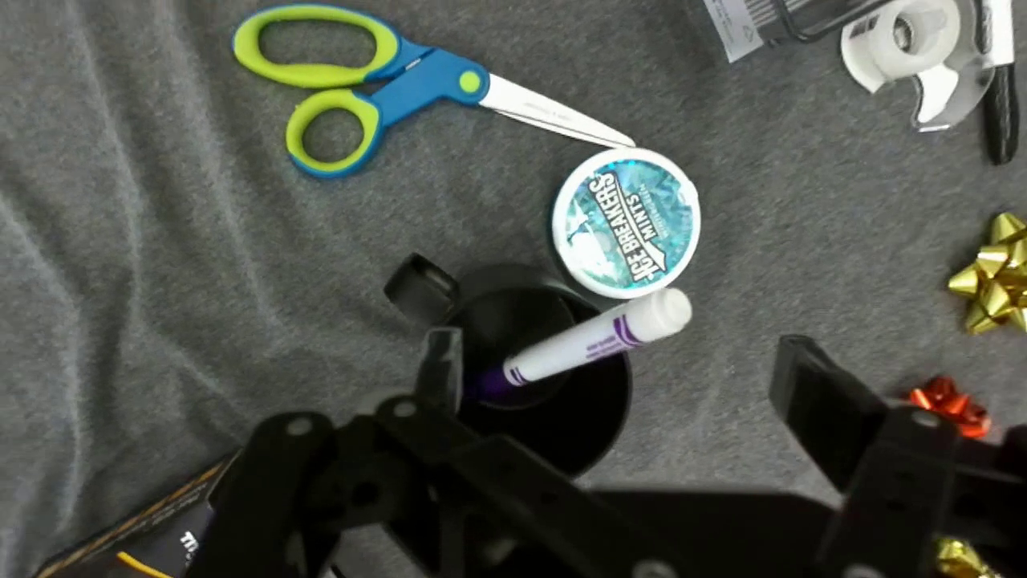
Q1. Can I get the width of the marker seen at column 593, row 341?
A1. 1.4 centimeters

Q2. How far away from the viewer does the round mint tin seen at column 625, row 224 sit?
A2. 30.6 centimeters

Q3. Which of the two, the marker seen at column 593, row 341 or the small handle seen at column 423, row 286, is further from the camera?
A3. The small handle

